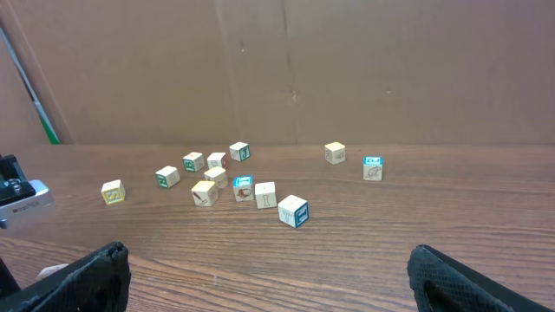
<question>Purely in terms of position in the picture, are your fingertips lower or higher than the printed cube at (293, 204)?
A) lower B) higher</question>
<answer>A</answer>
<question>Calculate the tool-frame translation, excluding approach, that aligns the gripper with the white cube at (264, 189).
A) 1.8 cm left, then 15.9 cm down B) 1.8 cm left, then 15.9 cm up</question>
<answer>A</answer>
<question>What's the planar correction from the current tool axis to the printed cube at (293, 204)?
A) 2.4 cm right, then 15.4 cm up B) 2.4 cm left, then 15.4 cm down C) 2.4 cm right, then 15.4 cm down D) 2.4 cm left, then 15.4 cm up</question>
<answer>C</answer>
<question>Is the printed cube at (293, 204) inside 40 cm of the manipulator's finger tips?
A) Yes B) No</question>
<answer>A</answer>
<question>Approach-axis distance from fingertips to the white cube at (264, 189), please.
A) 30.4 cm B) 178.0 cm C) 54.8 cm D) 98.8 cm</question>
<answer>A</answer>
